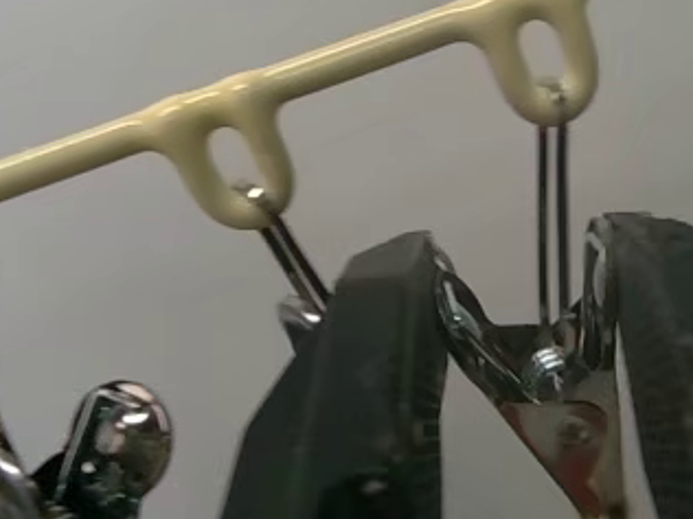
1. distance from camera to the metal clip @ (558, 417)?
112 millimetres
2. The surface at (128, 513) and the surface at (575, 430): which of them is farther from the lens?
The surface at (128, 513)
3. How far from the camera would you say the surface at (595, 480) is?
117 millimetres
